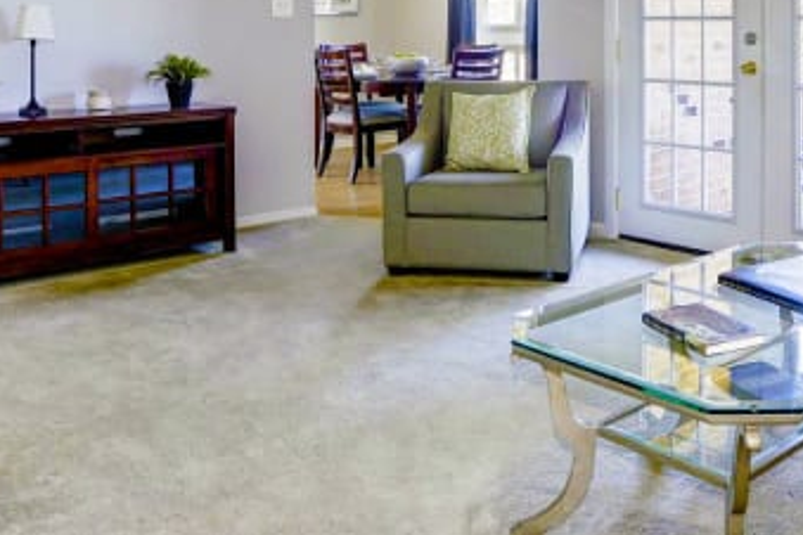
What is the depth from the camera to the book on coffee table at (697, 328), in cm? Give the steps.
Edges: (643, 315), (766, 338)
Actual span parallel to the image plane ≈ 26.7 cm
Span in the image = √((766 - 643)² + (338 - 315)²) = 125 px
Focal length ≈ 990 px
Distance from the camera = focal length · actual span / span in the image = 990 · 26.7 / 125 = 211.5 cm
